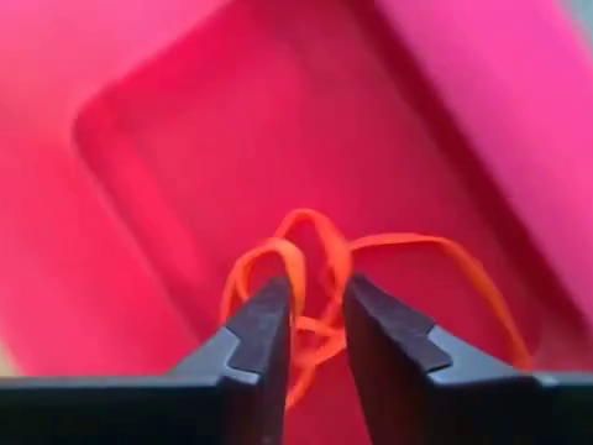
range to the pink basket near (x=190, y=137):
14 centimetres
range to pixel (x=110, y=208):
14 centimetres
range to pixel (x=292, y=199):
14 centimetres
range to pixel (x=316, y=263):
14 centimetres
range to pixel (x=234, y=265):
14 centimetres
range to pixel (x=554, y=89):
9 centimetres
